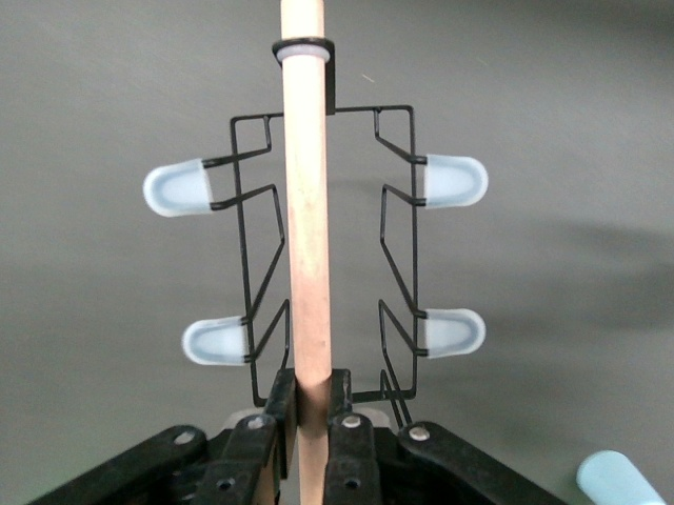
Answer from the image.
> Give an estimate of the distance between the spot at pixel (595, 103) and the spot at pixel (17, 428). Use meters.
roughly 0.820 m
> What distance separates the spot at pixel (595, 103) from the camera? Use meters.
roughly 0.477 m
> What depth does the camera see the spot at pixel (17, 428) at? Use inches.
roughly 20.4 in
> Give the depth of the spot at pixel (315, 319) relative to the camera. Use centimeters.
roughly 14.6 cm
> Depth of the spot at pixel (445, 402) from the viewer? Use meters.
roughly 0.535 m
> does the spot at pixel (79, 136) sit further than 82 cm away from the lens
no
